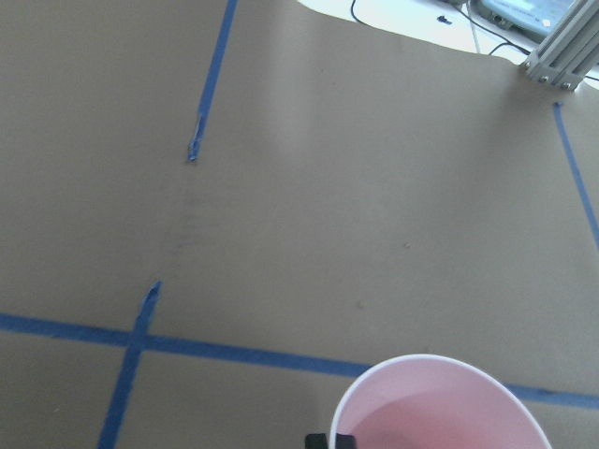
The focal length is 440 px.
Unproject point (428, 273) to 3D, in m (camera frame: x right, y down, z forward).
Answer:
(0.106, 0.039, 0.360)

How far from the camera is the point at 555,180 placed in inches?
18.05

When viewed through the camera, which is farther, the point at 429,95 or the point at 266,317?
the point at 429,95

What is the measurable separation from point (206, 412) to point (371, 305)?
0.461ft

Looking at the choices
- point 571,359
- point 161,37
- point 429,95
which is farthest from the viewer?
point 429,95

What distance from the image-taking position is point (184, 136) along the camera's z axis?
1.226 feet

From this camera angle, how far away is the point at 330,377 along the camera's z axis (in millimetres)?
298

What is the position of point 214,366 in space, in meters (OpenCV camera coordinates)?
(-0.056, 0.091, 0.284)

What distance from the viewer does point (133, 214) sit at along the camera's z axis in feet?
1.068

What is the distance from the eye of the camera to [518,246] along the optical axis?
399 millimetres

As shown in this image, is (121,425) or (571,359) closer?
(121,425)

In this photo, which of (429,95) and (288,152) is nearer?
(288,152)

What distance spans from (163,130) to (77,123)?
0.221 ft

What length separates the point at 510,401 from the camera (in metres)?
0.187

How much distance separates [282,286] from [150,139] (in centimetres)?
16.7

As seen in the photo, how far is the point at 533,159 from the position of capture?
468 mm

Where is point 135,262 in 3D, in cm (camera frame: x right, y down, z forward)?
(-11.6, 2.5, 30.7)

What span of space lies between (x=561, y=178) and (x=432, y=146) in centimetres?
14.8

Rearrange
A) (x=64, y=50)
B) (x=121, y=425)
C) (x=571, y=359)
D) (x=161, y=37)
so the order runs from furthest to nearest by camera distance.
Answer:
1. (x=161, y=37)
2. (x=64, y=50)
3. (x=571, y=359)
4. (x=121, y=425)

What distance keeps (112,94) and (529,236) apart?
399 millimetres

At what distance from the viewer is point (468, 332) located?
1.118 ft

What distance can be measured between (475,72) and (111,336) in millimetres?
485

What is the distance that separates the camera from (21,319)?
27.2cm
